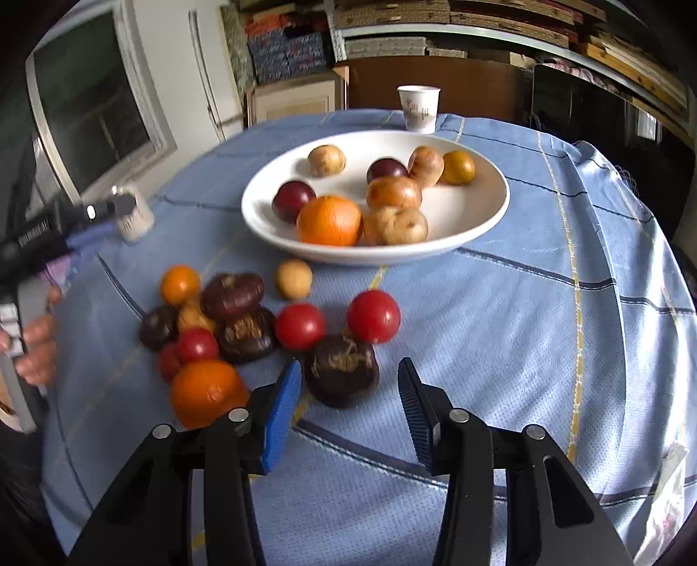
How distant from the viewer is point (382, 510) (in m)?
0.100

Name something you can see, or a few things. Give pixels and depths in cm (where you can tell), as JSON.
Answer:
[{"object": "paper cup", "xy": [418, 108], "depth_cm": 35.9}, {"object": "tan ball", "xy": [293, 279], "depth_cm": 17.7}, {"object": "white plate", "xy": [479, 218]}]

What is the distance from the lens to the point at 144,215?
30.8cm

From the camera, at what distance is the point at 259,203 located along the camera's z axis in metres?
0.244

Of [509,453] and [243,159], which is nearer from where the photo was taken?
[509,453]

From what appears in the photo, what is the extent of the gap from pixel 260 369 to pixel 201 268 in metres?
0.141

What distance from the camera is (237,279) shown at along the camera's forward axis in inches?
6.14

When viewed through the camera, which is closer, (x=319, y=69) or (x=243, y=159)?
(x=243, y=159)

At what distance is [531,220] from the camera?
0.218 m

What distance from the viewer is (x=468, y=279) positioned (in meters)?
0.184

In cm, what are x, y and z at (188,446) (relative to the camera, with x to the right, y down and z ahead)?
(-5.1, 4.7, 6.4)

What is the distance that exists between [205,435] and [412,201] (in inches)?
7.69

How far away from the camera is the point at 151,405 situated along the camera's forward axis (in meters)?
0.147

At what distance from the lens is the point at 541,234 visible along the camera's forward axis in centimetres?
20.4

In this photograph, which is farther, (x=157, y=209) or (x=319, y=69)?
(x=319, y=69)

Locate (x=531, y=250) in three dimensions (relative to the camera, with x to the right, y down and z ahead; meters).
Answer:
(0.158, -0.040, 0.193)

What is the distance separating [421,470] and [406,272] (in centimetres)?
13.6

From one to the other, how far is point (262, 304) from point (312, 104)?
1.366 m
